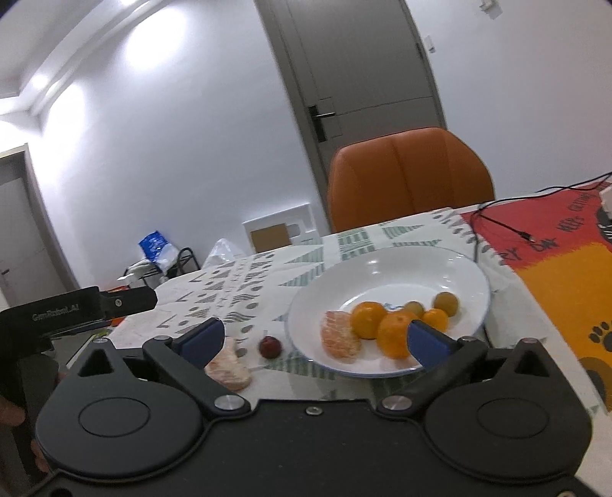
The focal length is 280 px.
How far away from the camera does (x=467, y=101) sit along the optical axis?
112.1cm

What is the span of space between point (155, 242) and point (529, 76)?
2276 millimetres

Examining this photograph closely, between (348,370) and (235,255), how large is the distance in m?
1.63

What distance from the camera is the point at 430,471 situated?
3.6cm

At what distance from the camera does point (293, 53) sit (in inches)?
55.46

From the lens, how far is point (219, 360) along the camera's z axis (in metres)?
0.28

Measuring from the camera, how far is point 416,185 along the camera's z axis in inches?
30.12

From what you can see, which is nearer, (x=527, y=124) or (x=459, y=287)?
(x=459, y=287)

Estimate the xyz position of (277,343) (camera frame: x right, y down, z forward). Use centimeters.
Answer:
(-4.0, 9.8, 29.2)

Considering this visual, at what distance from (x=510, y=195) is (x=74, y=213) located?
3210 mm

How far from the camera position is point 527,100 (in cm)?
66.9

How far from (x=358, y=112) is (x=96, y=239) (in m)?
2.37

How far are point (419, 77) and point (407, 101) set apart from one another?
0.593ft

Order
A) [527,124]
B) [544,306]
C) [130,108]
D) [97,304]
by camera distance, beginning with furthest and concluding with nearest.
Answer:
1. [130,108]
2. [527,124]
3. [544,306]
4. [97,304]

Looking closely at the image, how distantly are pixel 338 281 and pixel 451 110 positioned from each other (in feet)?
4.93

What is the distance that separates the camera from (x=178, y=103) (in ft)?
5.11

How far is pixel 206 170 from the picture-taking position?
5.690 feet

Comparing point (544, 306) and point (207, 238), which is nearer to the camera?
point (544, 306)

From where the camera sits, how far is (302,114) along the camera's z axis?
61.51 inches

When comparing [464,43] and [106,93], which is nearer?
[464,43]

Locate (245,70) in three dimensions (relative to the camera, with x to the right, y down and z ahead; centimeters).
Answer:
(-42.3, -112.0, 146.2)

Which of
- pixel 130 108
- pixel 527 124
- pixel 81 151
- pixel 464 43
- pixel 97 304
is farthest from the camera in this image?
pixel 81 151

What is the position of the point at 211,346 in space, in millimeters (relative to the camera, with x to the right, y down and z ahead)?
(-43, 40, 110)
